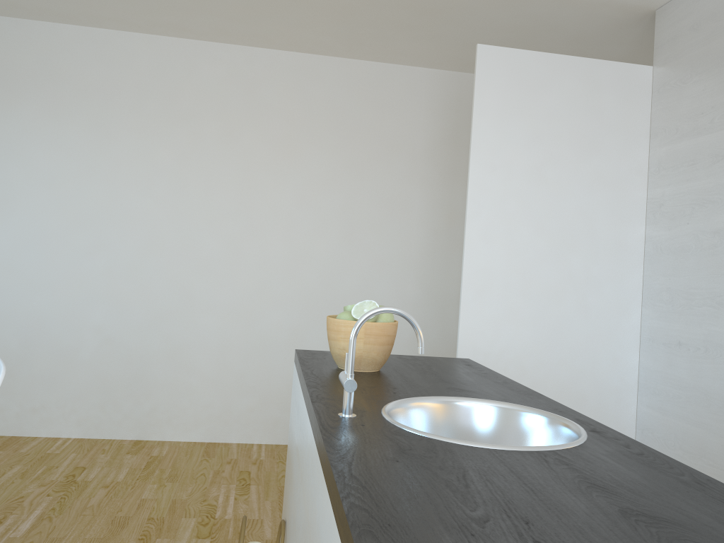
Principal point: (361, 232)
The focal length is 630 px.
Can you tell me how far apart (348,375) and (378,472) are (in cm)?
33

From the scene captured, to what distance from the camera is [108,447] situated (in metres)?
3.92

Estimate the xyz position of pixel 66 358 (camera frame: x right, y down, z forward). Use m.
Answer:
(-1.92, 0.82, 4.06)

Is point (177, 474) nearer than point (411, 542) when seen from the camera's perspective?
No

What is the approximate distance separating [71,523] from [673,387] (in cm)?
281

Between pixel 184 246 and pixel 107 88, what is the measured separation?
46.2 inches

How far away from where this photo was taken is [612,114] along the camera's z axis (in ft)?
10.6

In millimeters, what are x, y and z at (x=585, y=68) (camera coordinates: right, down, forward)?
(1150, -841, 3226)

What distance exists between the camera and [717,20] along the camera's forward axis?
9.26 ft

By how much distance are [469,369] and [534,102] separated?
1.75 meters

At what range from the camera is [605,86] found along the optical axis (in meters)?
3.24

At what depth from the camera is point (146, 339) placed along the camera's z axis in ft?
13.6

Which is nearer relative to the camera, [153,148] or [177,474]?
[177,474]

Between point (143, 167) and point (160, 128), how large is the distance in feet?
0.94

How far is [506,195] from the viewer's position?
3133mm

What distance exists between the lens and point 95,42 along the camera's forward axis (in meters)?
4.18

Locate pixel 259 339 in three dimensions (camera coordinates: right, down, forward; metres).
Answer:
(-0.70, 0.73, 4.25)

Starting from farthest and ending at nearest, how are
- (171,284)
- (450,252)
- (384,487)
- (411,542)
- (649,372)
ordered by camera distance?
(450,252) → (171,284) → (649,372) → (384,487) → (411,542)

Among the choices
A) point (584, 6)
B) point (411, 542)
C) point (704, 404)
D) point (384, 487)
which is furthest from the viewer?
point (584, 6)

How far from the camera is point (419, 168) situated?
14.7 ft

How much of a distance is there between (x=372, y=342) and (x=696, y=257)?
188cm

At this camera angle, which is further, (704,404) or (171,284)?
(171,284)

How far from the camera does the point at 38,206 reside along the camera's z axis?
4.08 meters
